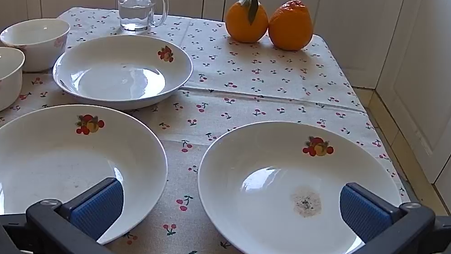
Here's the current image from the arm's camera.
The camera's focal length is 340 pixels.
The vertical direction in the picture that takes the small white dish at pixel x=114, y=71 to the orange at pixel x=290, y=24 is up.
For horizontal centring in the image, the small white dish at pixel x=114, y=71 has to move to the right.
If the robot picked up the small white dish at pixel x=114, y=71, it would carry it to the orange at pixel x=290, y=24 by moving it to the right in the frame.
